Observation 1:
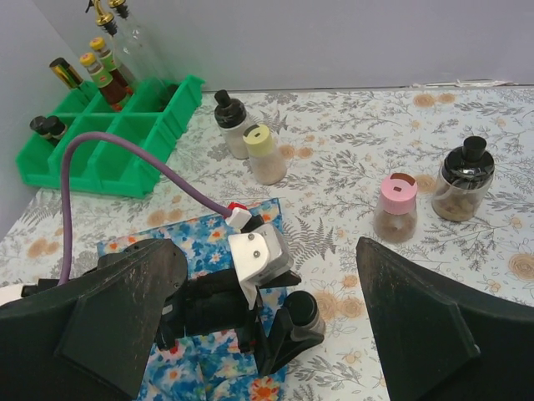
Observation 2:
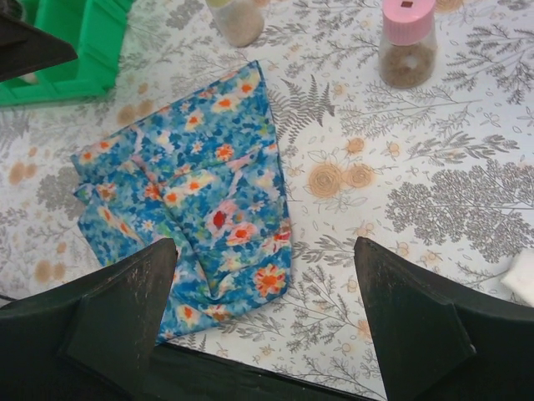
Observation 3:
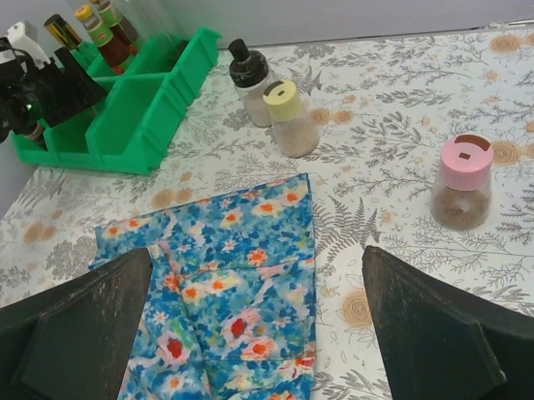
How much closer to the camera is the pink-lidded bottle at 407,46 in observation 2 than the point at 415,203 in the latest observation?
0.155 m
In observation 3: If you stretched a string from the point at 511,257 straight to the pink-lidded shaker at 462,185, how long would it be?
0.106 m
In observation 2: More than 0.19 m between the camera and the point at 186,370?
yes
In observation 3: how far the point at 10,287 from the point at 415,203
0.668 m
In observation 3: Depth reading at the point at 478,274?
0.412 m
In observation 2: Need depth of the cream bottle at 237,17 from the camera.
0.446 m
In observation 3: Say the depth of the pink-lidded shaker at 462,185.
0.383 m
